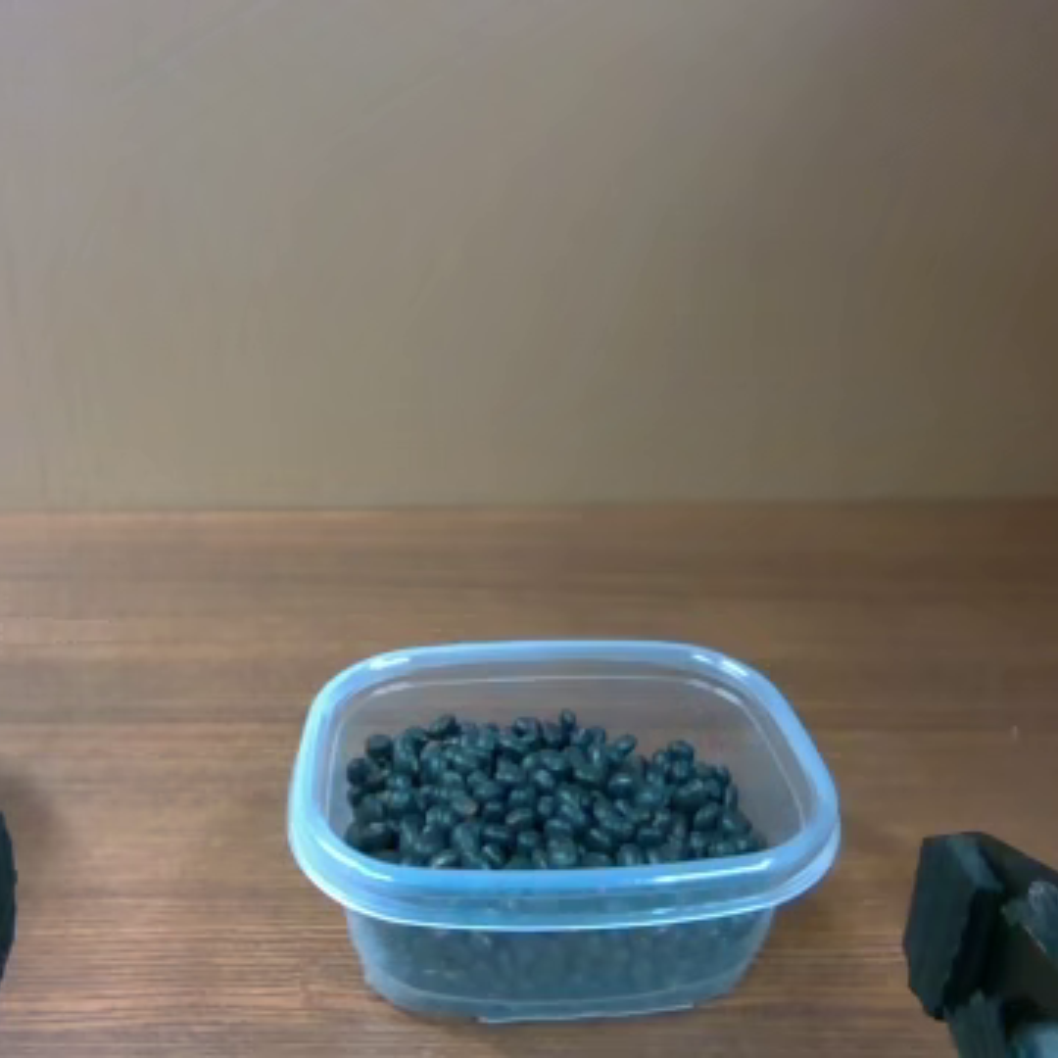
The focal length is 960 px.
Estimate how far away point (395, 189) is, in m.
0.557
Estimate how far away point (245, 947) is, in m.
0.316
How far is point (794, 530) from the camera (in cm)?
61.2
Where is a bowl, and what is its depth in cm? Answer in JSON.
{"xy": [498, 944], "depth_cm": 25.6}
